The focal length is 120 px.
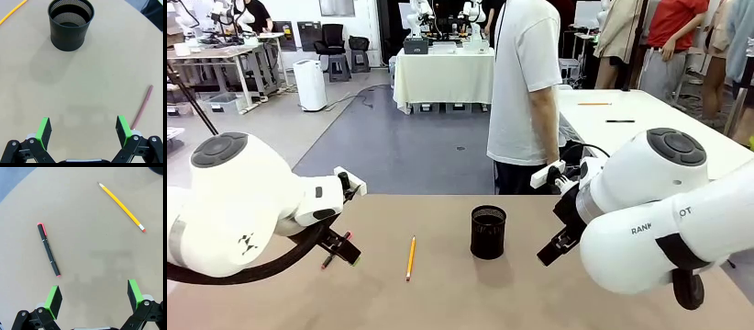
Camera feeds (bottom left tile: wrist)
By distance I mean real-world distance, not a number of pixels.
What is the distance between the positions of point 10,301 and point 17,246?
16.2 cm

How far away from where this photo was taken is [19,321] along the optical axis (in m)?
0.08

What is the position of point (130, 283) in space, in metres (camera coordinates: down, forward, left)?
(0.038, 0.123, -0.053)

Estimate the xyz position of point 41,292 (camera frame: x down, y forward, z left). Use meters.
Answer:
(0.104, 0.270, 0.097)

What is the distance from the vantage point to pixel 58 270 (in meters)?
0.26

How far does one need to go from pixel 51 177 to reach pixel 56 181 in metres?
0.03

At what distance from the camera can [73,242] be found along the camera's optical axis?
0.26 m

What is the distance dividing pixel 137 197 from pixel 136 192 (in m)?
0.01

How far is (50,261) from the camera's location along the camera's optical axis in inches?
10.73

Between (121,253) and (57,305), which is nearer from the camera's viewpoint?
(57,305)

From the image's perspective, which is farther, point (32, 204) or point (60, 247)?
point (32, 204)

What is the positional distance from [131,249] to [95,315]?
16.0 centimetres

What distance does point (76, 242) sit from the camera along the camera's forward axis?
0.26 m

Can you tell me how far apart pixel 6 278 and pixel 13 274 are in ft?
0.11

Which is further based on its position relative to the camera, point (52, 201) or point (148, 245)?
point (52, 201)

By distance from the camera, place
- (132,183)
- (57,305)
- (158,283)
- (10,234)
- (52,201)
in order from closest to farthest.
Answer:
(57,305), (158,283), (132,183), (52,201), (10,234)

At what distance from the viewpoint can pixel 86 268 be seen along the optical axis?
0.824 ft

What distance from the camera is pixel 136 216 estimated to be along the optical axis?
0.24 meters

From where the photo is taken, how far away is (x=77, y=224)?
267 millimetres

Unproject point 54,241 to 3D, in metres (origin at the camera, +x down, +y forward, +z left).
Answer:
(-0.016, 0.276, 0.061)

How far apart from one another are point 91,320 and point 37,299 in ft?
0.46

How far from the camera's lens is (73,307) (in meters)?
0.25

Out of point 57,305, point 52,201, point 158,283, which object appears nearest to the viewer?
point 57,305
